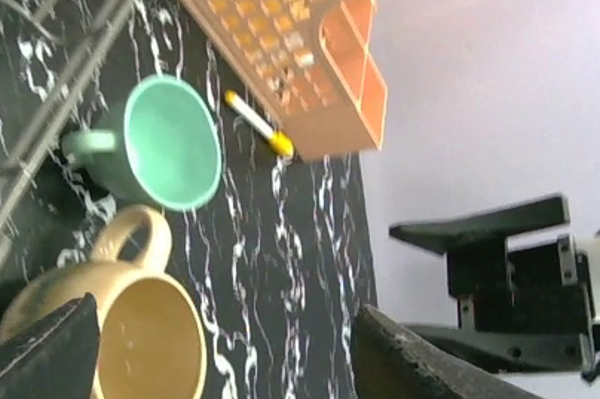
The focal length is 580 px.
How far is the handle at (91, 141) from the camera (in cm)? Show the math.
Real size: about 3.1 cm
Edges: (63, 152), (115, 134)
Apparent size = sqrt((115 - 63)^2 + (152 - 134)^2) = 55 px
Depth = focal length * real size / apparent size = 580 * 3.1 / 55 = 32.7 cm
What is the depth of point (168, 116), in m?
0.403
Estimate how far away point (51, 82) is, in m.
0.369
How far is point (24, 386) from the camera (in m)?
0.096
